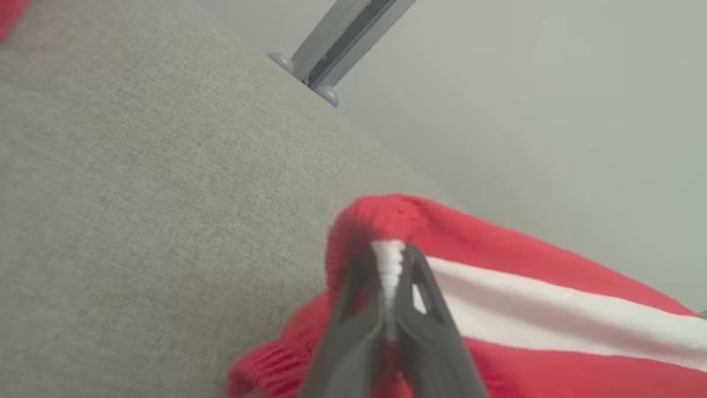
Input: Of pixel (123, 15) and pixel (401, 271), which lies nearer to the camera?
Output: Pixel (401, 271).
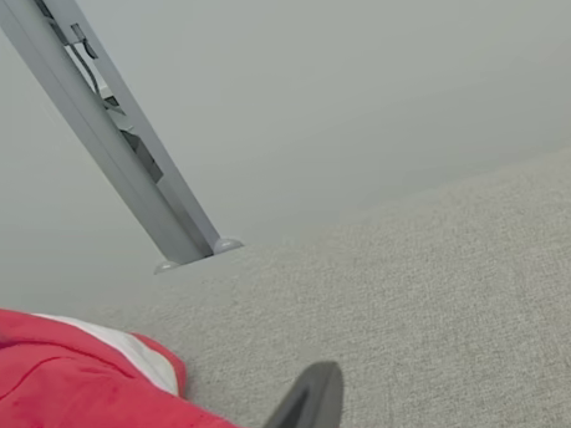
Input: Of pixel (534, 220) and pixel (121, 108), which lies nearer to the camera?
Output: Pixel (534, 220).
